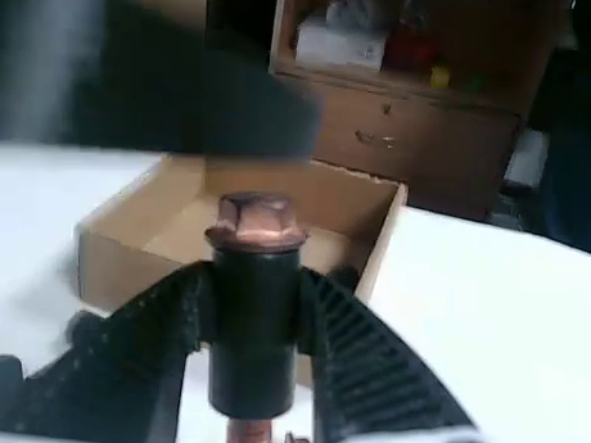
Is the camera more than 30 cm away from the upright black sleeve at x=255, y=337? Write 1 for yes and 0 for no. 0
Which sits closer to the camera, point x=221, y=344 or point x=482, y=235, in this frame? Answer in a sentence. That's point x=221, y=344.
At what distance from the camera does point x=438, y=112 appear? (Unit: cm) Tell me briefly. Depth: 115.7 cm.
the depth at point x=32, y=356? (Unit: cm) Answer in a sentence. Point x=32, y=356 sits about 28.7 cm away.
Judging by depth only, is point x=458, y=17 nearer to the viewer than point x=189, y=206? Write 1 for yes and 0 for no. 0
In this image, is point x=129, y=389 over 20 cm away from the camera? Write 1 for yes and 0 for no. 0
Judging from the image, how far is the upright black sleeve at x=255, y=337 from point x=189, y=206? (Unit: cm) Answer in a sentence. It's about 30.9 cm.
